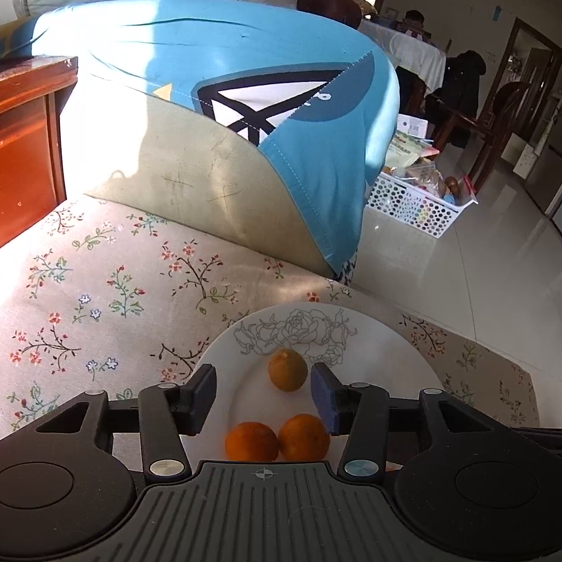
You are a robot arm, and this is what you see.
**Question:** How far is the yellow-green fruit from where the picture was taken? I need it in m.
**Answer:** 0.219 m

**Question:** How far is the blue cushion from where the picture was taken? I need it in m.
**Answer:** 0.215 m

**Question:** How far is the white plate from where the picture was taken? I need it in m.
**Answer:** 0.266 m

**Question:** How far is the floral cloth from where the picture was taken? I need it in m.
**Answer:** 0.232 m

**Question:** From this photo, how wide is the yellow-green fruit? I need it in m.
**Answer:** 0.029 m

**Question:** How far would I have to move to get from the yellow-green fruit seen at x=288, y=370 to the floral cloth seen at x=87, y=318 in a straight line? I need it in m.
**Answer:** 0.158 m

